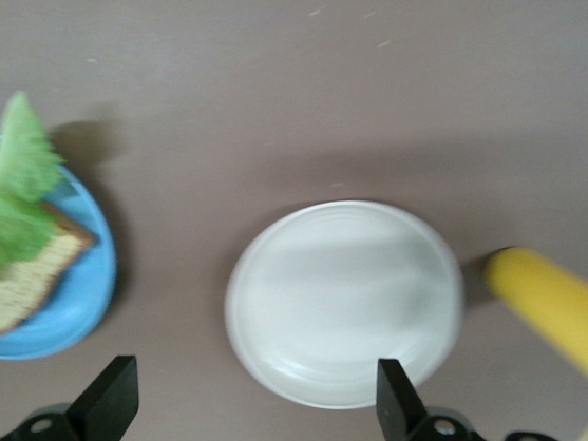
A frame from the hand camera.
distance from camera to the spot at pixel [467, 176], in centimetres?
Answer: 33.9 cm
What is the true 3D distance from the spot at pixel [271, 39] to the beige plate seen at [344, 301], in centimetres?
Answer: 22.4 cm
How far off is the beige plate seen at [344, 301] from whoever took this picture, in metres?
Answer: 0.361 m
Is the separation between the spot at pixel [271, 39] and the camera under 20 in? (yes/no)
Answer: Yes
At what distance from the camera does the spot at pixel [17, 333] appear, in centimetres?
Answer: 35.8 cm
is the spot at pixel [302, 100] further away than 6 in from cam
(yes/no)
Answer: Yes
